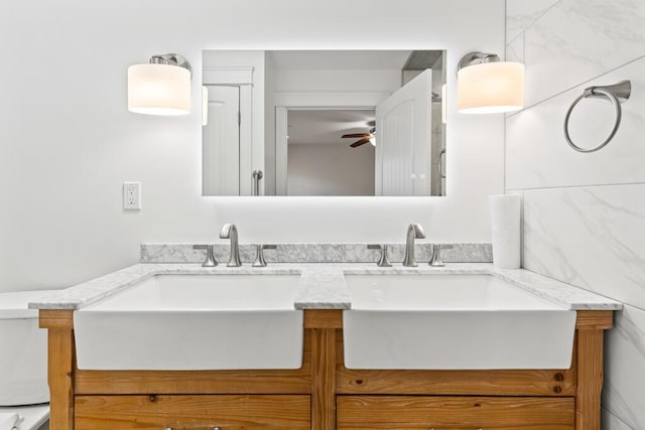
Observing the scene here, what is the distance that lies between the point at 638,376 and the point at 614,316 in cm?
13

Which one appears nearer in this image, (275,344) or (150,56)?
(275,344)

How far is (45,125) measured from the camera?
1.61m

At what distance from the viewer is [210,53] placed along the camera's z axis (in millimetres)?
1628

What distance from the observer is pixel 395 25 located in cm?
163

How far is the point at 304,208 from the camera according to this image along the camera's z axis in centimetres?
164

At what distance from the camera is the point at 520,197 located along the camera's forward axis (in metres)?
1.46

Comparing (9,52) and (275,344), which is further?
(9,52)

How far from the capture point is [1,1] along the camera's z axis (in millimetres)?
1602

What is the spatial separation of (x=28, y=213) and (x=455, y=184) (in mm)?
1642

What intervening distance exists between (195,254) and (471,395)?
42.1 inches

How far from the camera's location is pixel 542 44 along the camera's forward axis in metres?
1.34

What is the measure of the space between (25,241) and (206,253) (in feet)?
2.31

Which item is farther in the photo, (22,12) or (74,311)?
(22,12)

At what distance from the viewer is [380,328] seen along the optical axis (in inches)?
38.1

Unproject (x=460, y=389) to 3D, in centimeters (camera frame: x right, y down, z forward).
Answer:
(33, 42, 100)

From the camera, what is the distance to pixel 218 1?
1621 mm

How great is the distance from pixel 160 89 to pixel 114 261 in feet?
2.24

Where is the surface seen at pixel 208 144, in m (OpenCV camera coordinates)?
(-0.44, -0.27, 1.62)

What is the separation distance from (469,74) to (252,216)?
0.95m

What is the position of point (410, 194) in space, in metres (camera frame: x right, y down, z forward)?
(0.34, -0.08, 1.63)
